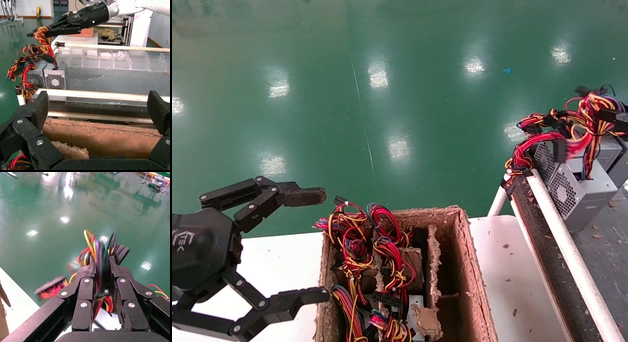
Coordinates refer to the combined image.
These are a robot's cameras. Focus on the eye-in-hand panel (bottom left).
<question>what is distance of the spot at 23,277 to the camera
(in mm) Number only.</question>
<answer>1451</answer>
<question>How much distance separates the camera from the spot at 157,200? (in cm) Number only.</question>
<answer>403.9</answer>
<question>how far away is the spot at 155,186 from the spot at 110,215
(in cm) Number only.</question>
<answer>334.4</answer>
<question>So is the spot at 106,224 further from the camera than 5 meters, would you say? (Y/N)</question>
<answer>N</answer>
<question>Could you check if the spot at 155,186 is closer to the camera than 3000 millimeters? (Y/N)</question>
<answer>N</answer>
